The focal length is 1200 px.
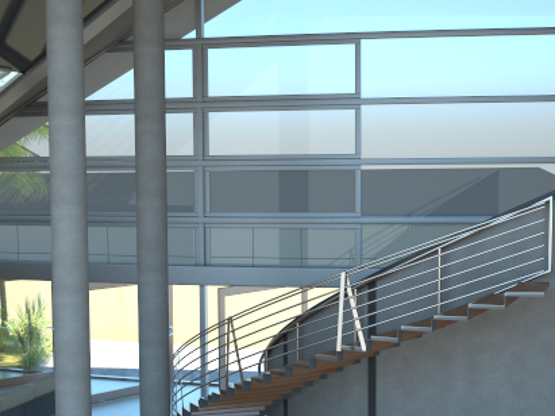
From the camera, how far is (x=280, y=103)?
18198mm

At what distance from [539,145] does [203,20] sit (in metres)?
5.40

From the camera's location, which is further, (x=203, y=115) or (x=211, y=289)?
(x=211, y=289)

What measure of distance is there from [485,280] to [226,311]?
6408 millimetres

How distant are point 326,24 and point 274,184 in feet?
8.21

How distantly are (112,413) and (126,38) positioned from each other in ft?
19.3

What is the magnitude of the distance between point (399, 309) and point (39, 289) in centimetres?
978

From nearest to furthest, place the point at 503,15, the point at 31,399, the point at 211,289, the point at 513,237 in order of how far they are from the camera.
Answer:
the point at 513,237, the point at 31,399, the point at 503,15, the point at 211,289

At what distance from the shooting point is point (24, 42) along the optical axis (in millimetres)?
16671

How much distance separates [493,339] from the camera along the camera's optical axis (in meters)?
12.6

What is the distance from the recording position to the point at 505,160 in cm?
1766

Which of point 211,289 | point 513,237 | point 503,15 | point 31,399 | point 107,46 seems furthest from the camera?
point 211,289

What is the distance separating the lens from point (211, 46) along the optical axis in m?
18.5

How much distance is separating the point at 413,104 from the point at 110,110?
481 cm

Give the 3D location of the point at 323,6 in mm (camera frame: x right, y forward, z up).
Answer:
(682, 18067, 3004)

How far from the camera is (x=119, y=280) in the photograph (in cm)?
1879

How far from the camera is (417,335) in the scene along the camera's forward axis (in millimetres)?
12762

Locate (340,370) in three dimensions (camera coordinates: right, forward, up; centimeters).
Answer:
(72, 1357, -185)

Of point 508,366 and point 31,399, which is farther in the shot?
point 31,399

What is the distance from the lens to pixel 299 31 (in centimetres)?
1815

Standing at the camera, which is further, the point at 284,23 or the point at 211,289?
the point at 211,289

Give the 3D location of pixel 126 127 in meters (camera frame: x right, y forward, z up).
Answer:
(-2.39, 18.96, 1.26)

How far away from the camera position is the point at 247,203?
18.4 meters
